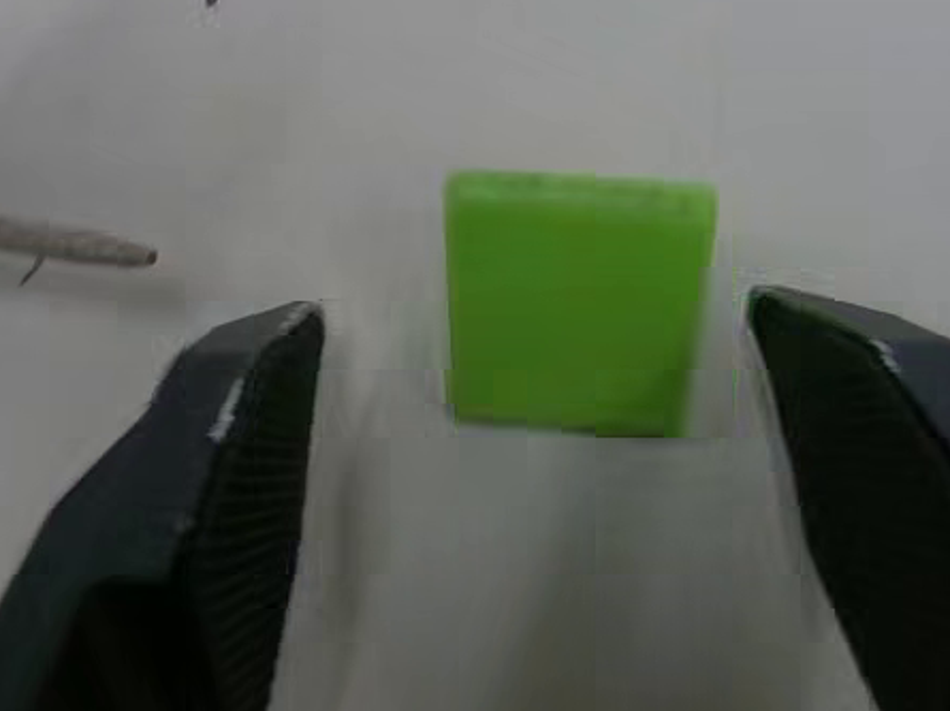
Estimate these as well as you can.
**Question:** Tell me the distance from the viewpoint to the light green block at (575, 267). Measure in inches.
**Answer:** 3.7 inches from the camera.

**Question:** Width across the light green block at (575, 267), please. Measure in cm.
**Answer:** It's about 2.9 centimeters across.

